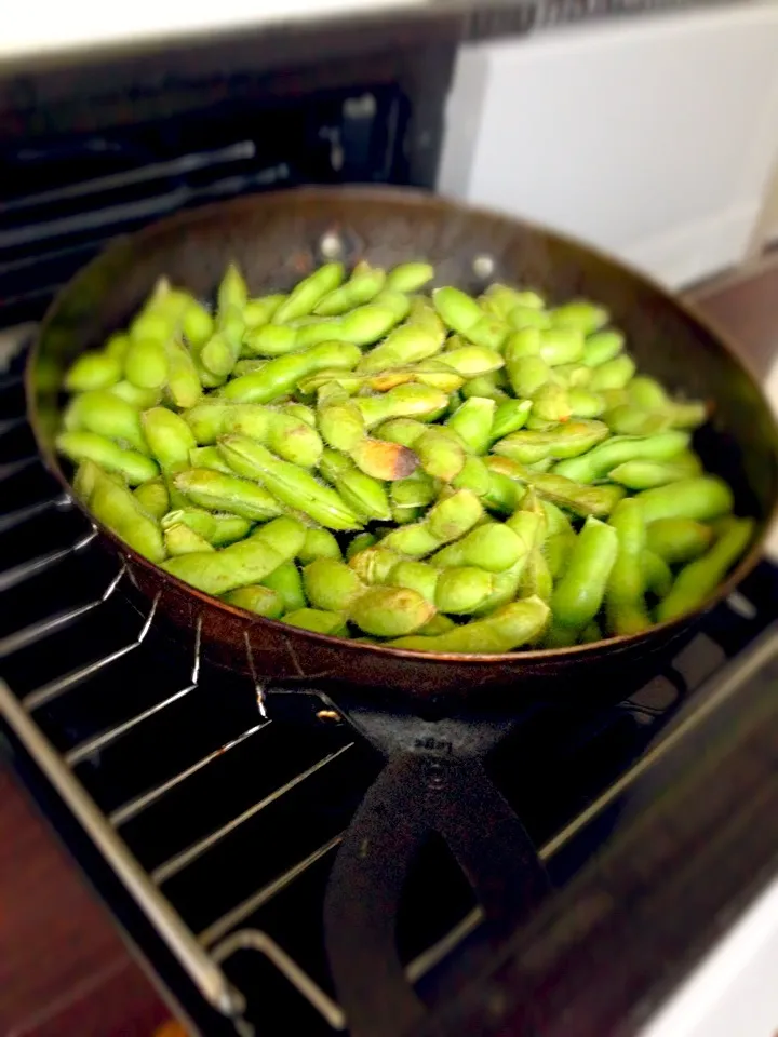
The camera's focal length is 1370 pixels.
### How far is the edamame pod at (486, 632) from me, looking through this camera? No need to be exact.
0.45 m

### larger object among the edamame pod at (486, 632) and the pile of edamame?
The pile of edamame

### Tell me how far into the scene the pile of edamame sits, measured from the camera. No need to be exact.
0.47 m

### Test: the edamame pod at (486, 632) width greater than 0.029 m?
No

